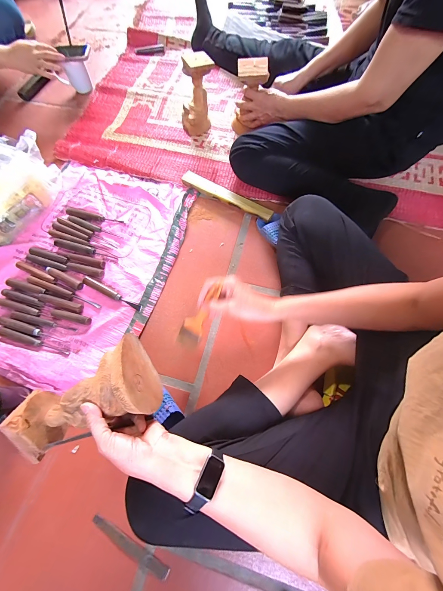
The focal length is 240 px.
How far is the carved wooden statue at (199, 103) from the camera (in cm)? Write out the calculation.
Edges: (197, 51), (199, 136)
Physical size: about 25.7 cm
Size in the image = sqrt((199 - 197)^2 + (136 - 51)^2) = 85 px
Depth = focal length * physical size / size in the image = 240 * 25.7 / 85 = 72.6 cm
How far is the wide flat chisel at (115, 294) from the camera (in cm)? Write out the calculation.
Edges: (83, 278), (140, 309)
Physical size: about 16.0 cm
Size in the image = sqrt((140 - 83)^2 + (309 - 278)^2) = 65 px
Depth = focal length * physical size / size in the image = 240 * 16.0 / 65 = 59.1 cm
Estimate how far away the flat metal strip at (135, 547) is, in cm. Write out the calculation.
Edges: (94, 517), (167, 577)
Physical size: about 16.7 cm
Size in the image = sqrt((167 - 94)^2 + (577 - 517)^2) = 94 px
Depth = focal length * physical size / size in the image = 240 * 16.7 / 94 = 42.6 cm
